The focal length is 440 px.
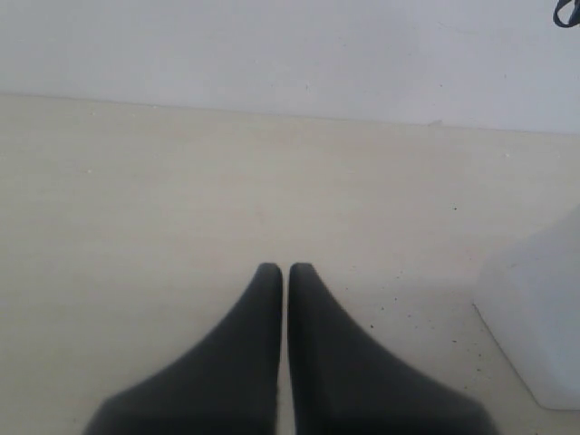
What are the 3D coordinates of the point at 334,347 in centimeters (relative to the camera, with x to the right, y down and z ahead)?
(0.8, 2.5, 7.5)

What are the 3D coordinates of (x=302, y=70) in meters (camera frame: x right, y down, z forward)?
(0.021, -0.185, 0.652)

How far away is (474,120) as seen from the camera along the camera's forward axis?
2.442 feet

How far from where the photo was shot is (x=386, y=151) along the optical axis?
0.64 m

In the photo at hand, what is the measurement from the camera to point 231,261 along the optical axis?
0.40m

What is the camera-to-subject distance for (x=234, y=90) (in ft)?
2.16

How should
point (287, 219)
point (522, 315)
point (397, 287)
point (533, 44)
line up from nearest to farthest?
point (522, 315) → point (397, 287) → point (287, 219) → point (533, 44)

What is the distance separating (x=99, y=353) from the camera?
311 millimetres

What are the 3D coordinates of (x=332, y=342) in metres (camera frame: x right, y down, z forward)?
(0.008, 0.025, 0.077)

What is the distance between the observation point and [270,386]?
0.06m

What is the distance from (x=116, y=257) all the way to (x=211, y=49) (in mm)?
345

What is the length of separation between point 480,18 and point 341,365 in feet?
2.27

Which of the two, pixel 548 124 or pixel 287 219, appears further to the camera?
pixel 548 124

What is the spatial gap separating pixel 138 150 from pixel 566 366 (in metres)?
0.48

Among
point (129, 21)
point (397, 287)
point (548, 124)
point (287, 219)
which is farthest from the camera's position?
point (548, 124)

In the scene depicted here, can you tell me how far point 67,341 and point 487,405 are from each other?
0.972 ft

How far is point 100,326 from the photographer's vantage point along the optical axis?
1.081 ft

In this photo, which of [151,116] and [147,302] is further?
[151,116]

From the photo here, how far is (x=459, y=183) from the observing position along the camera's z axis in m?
0.58

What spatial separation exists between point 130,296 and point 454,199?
38.7 centimetres

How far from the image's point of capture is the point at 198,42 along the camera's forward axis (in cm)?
60.9

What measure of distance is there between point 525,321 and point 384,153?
0.34 meters

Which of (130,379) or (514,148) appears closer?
(130,379)
